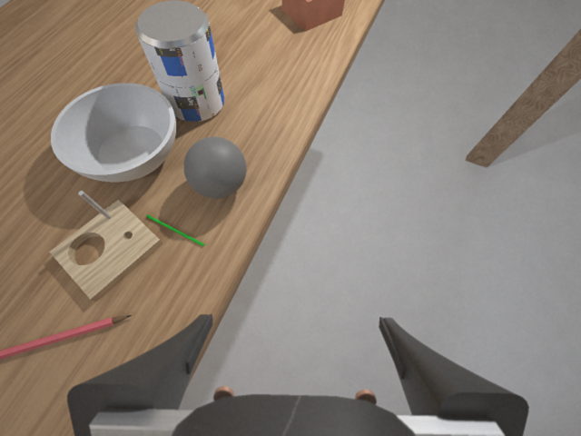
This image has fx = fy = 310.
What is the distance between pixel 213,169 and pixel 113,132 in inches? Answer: 7.0 in
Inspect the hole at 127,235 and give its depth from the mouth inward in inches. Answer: 0.2 in
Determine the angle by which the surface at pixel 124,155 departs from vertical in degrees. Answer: 90°
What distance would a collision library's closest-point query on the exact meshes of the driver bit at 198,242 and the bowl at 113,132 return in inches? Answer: 1.6 in
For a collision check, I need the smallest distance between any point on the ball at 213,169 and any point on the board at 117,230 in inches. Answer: 2.4 in
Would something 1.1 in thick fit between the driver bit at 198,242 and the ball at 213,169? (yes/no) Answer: yes
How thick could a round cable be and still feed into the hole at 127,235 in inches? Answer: 0.4 in
